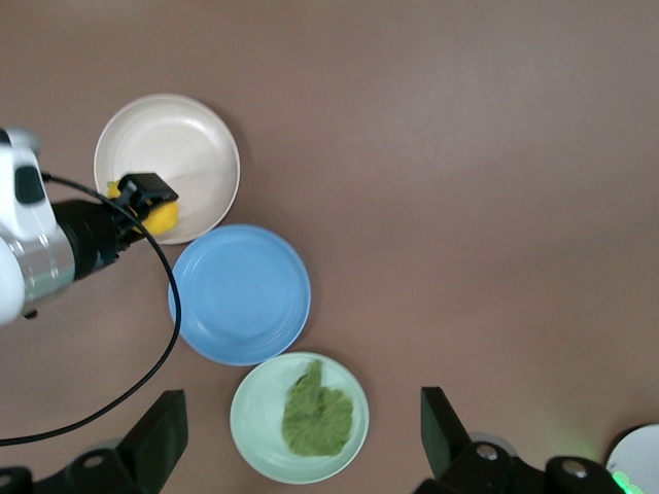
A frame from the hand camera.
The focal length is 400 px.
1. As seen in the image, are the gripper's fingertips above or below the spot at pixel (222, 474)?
The gripper's fingertips appear above the spot at pixel (222, 474) in the image.
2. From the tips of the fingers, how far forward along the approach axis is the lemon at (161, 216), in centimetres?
About 31.7cm, forward only.
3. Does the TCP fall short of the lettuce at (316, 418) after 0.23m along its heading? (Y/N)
Y
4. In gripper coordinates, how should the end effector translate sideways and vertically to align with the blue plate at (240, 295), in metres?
Go 0.117m to the left and 0.055m down.
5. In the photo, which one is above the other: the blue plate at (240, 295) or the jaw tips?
In the photo, the blue plate at (240, 295) is above the jaw tips.
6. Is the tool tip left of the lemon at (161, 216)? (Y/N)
N
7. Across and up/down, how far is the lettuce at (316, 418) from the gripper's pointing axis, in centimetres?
Shift 0.8cm to the left and 22.8cm down.
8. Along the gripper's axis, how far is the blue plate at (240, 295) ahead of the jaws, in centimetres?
It's 40.5cm.
